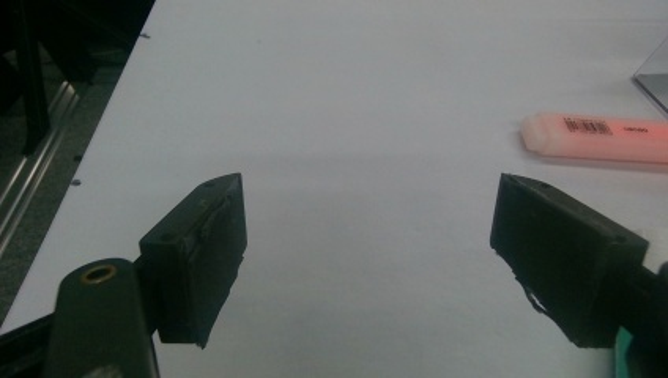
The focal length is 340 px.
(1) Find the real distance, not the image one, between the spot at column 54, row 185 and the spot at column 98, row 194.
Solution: 0.996 m
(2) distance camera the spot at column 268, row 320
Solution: 0.127 m
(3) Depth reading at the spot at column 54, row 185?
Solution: 0.914 m
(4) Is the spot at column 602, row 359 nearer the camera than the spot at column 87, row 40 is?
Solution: yep
